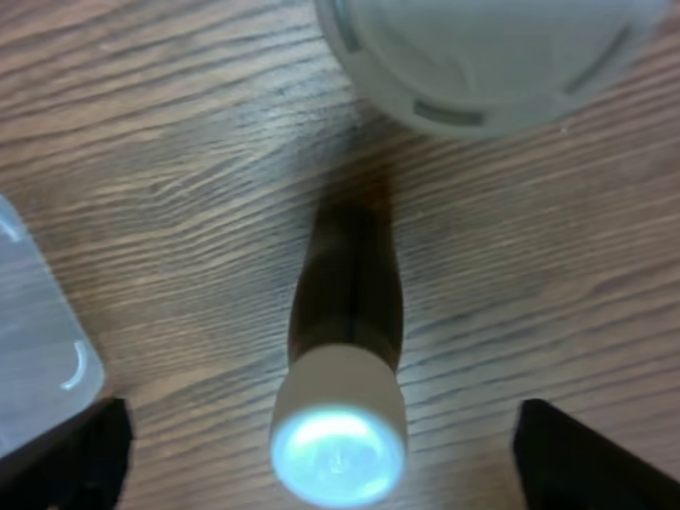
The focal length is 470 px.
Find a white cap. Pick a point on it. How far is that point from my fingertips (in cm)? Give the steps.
Where the fingertips would meet: pixel (314, 425), depth ≈ 9.5 cm
White cap: pixel (337, 437), depth ≈ 9.3 cm
Forward = object depth - fingertip depth = 9.3 - 9.5 = -0.2 cm
Right of the fingertips ≈ 0.5 cm
Down from the fingertips ≈ 0.2 cm
Straight-line distance = √(forward² + right² + down²) = √((-0.2)² + 0.5² + 0.2²) = 0.6 cm
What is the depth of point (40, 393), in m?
0.243
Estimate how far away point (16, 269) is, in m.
0.217
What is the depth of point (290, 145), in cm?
18.5
